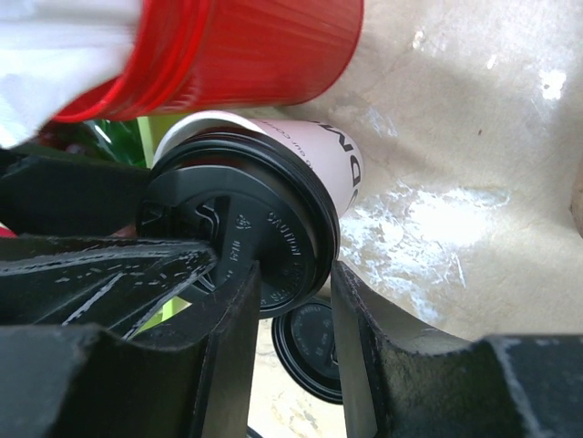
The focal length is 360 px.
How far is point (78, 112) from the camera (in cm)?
11.5
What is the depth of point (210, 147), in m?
0.132
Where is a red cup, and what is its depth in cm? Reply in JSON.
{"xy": [228, 54], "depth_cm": 12.5}
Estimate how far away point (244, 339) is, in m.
0.100
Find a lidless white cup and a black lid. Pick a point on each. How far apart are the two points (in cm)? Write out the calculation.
Lidless white cup: at (322, 146), depth ~ 16.6 cm
Black lid: at (231, 189), depth ~ 13.0 cm
Gap in the image plane ~ 4.2 cm
Depth gap = 16.6 - 13.0 = 3.6 cm
Distance = sqrt(gap in the image plane**2 + depth gap**2) = sqrt(4.2**2 + 3.6**2) = 5.5 cm
